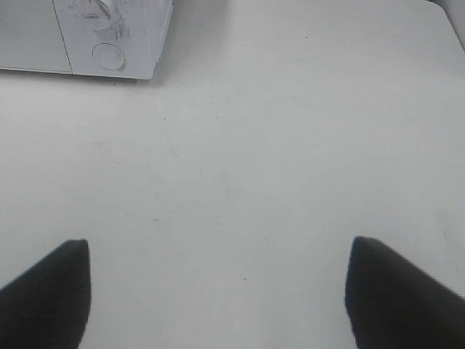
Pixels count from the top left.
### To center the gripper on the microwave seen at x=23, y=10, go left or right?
left

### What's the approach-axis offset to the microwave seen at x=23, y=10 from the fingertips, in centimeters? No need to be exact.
about 39 centimeters

